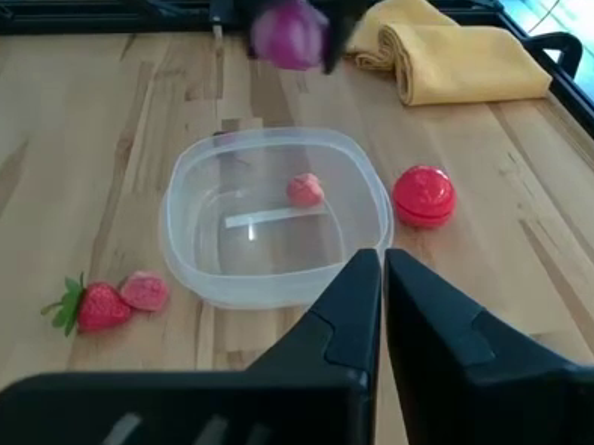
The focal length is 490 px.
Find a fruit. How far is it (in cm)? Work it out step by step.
Location: (143, 290)
Endpoints: (119, 290), (168, 290)
Span in pixels = 168 − 119 = 49 px
True span ≈ 3.4 cm
Depth = focal length × true span / span in pixels = 490 × 3.4 / 49 = 34.0 cm
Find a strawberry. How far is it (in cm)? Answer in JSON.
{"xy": [91, 305], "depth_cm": 33.4}
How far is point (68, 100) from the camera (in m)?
0.551
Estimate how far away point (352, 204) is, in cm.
44.4
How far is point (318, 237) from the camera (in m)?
0.418
